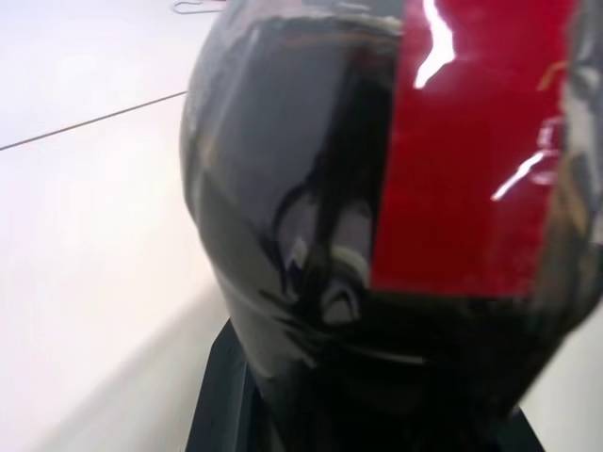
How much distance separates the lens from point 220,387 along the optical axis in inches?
2.65

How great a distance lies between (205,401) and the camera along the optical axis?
0.067m
